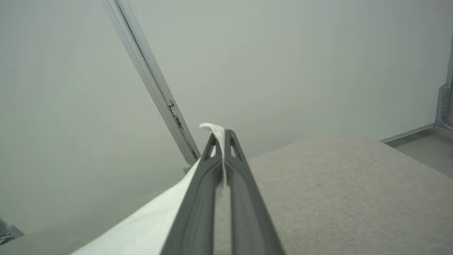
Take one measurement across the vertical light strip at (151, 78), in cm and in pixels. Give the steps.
Actual size ≈ 7.1 cm
Endpoints: (143, 83), (162, 74)
Apparent size = √((162 - 143)² + (83 - 74)²) = 21 px
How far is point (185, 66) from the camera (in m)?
0.570
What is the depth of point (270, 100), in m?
0.614
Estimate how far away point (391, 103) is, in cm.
61.4
